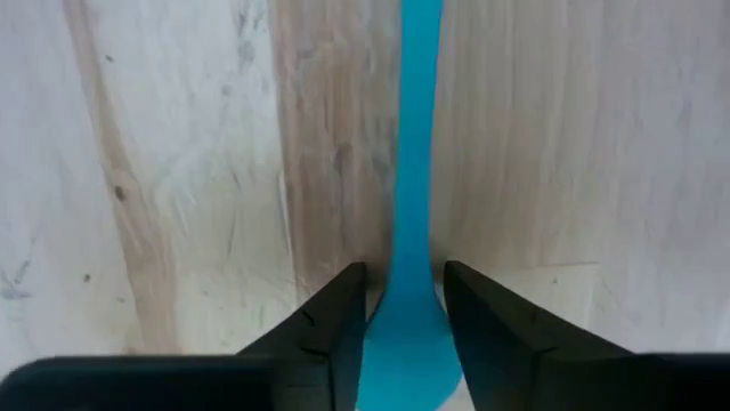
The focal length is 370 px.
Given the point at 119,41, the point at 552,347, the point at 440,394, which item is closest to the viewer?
the point at 552,347

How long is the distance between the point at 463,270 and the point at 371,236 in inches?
1.05

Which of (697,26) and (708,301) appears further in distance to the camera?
(708,301)

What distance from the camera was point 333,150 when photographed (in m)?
0.097

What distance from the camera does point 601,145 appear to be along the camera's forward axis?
102mm

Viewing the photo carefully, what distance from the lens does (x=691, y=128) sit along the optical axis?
0.102m

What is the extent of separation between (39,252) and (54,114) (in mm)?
38

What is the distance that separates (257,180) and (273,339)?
1.87 inches

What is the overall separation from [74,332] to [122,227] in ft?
0.124

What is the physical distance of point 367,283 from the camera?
0.355ft

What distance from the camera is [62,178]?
9.4 cm

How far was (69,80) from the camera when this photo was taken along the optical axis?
0.087 metres

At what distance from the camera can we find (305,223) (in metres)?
0.102

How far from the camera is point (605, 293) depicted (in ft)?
0.384

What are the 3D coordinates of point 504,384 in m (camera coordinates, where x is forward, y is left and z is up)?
(0.069, -0.026, -0.033)

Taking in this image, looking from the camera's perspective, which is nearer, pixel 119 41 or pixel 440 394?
pixel 119 41

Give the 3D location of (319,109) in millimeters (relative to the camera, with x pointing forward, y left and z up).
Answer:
(93, 12, 25)
